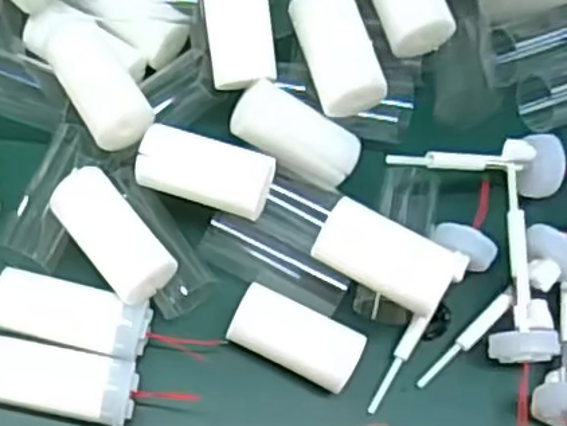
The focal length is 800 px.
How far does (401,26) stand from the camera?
11.02 inches

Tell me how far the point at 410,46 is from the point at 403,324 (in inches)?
3.63

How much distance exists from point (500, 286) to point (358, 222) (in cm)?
6.0

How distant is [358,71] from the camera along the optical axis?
10.71 inches

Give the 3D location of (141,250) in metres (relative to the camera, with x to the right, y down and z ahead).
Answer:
(-0.043, 0.011, 0.237)

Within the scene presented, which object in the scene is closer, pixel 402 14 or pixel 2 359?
pixel 2 359

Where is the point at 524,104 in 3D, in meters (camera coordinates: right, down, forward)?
(0.085, -0.038, 0.312)

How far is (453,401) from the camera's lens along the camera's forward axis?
26.2cm

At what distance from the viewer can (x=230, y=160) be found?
25.1 cm

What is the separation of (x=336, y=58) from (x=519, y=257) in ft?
0.29

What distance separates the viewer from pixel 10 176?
272 millimetres

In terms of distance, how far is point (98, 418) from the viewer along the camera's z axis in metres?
0.23

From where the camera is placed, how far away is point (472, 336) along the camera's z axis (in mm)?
268

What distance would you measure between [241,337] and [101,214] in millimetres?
58

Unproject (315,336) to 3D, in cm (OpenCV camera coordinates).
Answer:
(0.9, 3.9, 25.0)

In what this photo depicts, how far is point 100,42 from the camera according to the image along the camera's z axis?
260mm

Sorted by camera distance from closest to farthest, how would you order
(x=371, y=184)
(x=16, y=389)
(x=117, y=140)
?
(x=16, y=389) < (x=117, y=140) < (x=371, y=184)

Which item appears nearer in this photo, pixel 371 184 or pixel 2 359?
pixel 2 359

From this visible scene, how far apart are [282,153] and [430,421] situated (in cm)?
9.9

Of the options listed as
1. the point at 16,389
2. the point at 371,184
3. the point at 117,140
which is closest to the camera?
the point at 16,389

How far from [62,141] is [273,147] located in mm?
70

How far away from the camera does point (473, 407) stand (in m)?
0.26
